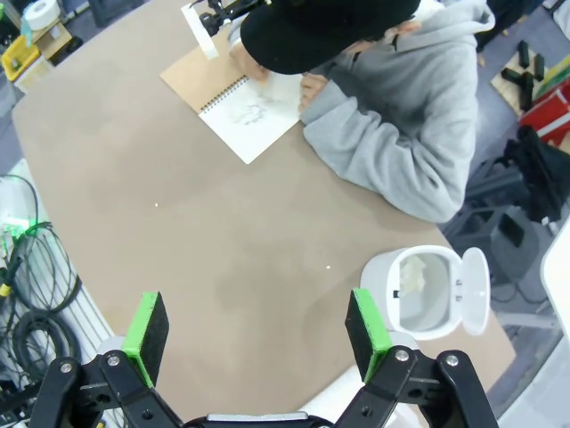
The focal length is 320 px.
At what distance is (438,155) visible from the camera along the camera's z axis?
0.496 metres

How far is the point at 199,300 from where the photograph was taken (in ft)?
1.746

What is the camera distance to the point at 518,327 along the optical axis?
1438 mm

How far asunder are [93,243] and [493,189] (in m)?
1.553

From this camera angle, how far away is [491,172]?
4.772ft

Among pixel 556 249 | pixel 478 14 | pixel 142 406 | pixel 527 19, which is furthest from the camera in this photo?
pixel 527 19

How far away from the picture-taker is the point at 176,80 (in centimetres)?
59.4

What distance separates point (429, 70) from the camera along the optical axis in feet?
1.585

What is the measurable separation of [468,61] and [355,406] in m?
0.565

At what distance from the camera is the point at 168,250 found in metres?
0.543

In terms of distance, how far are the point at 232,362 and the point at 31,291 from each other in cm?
58.0

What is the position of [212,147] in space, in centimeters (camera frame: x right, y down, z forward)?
(-13.4, -13.5, 57.6)

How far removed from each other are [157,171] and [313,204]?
292 millimetres

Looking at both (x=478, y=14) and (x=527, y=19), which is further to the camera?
(x=527, y=19)

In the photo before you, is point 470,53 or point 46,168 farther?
point 46,168

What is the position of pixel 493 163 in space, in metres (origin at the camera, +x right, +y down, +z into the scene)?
(1.106, -0.304, 1.452)

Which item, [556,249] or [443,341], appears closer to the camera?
[443,341]

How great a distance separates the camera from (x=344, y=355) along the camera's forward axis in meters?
0.529

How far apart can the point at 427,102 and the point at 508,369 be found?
67.21 inches

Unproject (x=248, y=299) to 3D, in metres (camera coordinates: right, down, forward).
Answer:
(-0.061, 0.132, 0.537)

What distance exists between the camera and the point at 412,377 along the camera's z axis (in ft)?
0.290

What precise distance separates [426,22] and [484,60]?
1.867 metres

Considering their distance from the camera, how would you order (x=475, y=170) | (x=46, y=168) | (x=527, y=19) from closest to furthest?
1. (x=46, y=168)
2. (x=475, y=170)
3. (x=527, y=19)
